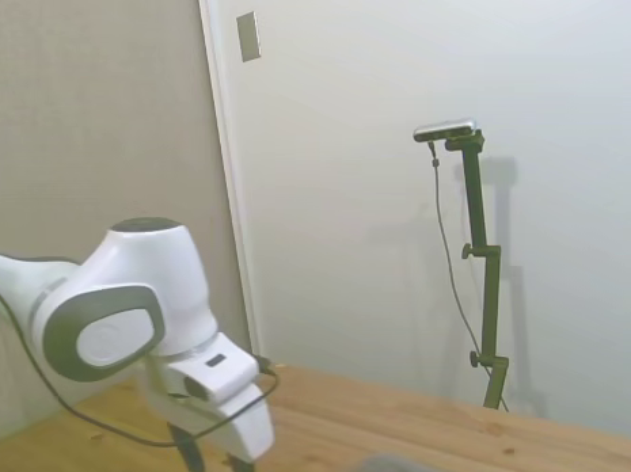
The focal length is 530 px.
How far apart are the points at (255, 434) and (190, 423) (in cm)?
10.3
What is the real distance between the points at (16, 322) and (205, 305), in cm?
19.0
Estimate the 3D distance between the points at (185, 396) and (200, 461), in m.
0.15
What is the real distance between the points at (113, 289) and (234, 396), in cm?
16.1
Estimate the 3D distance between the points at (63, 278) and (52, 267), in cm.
4.8
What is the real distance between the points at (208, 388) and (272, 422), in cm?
8.5
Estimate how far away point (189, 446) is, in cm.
66.5
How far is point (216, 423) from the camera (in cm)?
56.9
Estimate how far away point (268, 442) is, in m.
0.56
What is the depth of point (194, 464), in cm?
67.6
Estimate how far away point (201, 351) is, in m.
0.55
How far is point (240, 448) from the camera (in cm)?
55.5
